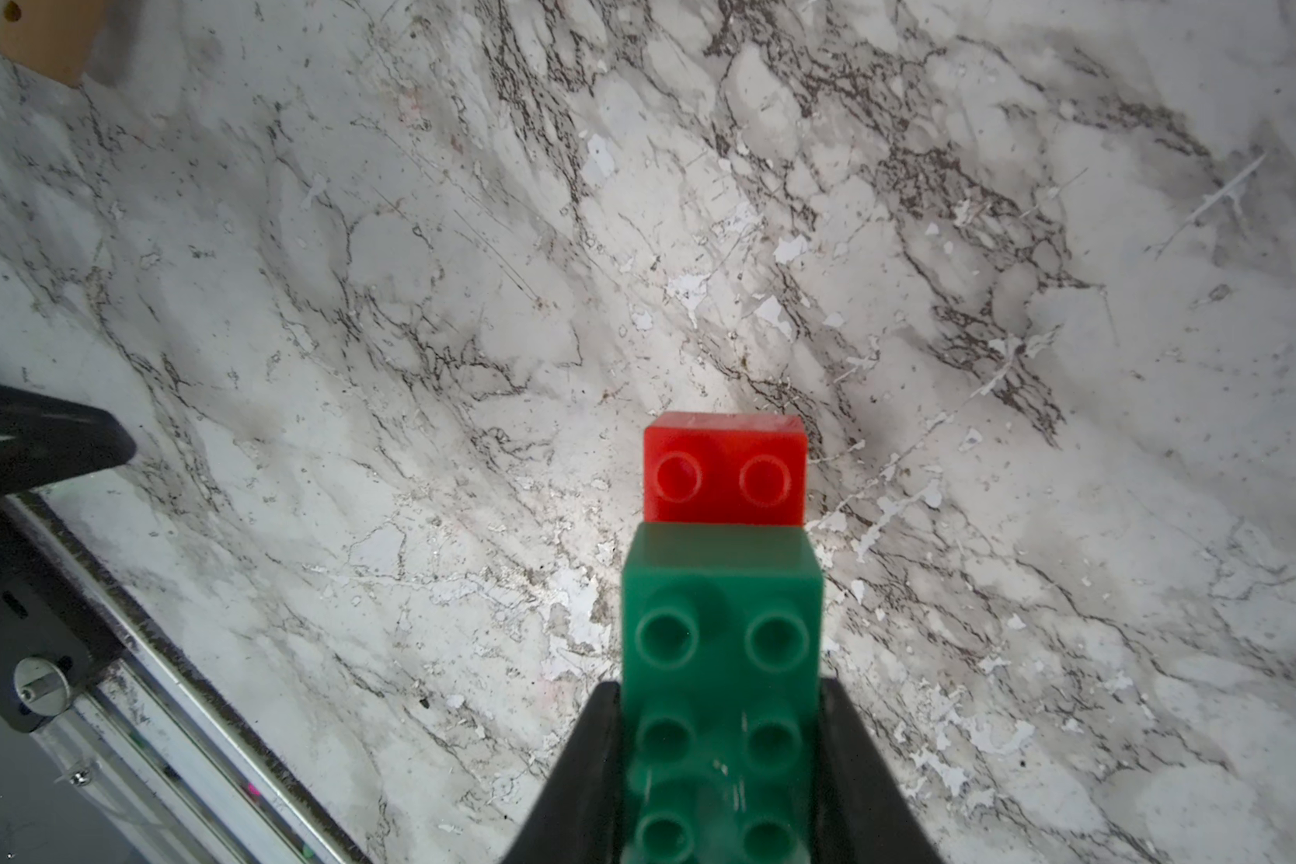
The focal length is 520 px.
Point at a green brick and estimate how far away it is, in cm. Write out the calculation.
Position in the image: (723, 587)
Edges: (622, 705), (816, 705)
Apparent size = 816 - 622 = 194 px
Real size ≈ 2.9 cm
Depth = focal length * real size / apparent size = 520 * 2.9 / 194 = 7.8 cm
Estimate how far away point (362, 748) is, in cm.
25.8
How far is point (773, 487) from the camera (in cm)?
9.2
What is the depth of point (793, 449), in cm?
9.2
